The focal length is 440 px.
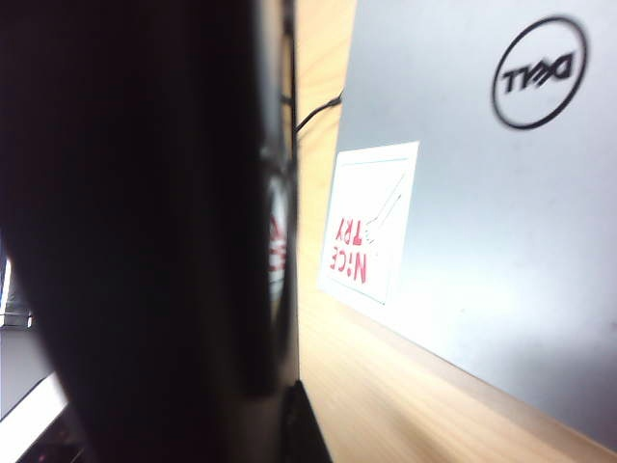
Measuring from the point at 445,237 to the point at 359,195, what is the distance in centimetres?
8.4

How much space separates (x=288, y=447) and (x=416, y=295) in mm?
136

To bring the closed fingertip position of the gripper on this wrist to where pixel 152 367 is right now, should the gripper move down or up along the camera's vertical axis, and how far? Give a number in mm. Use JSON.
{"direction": "up", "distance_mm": 17}

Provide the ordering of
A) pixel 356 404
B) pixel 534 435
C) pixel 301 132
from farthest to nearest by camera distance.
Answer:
1. pixel 301 132
2. pixel 356 404
3. pixel 534 435

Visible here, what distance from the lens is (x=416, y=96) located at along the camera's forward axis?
0.222m

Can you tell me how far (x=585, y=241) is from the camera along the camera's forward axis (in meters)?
0.133

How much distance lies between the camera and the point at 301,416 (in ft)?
0.276

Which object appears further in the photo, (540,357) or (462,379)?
(462,379)

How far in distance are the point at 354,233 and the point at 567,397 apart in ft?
0.490

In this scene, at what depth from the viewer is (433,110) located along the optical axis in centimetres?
20.8

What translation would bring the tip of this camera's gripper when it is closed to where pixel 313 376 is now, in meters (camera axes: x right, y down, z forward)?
(0.009, 0.078, 0.248)

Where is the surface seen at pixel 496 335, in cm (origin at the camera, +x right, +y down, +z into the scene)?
(6.6, 3.8, 16.0)

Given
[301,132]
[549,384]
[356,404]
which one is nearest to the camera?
[549,384]

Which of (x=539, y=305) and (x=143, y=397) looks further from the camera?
(x=539, y=305)

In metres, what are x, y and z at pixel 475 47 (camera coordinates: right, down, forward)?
(0.068, -0.077, 0.186)

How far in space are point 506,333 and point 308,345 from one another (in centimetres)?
22.2

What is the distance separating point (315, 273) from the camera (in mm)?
361

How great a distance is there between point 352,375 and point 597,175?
0.662 ft

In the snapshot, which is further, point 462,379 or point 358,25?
point 358,25

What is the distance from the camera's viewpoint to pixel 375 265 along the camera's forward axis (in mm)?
239

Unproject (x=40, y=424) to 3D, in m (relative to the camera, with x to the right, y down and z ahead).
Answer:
(-0.101, 0.072, 0.162)

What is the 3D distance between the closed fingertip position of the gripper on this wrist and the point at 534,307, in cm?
9.7

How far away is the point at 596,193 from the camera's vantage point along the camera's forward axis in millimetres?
131

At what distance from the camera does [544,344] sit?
0.465 ft

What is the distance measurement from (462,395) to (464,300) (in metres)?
0.051

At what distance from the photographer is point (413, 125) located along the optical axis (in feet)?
0.728

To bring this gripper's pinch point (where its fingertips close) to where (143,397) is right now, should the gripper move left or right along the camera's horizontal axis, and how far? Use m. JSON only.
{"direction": "left", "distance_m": 0.017}
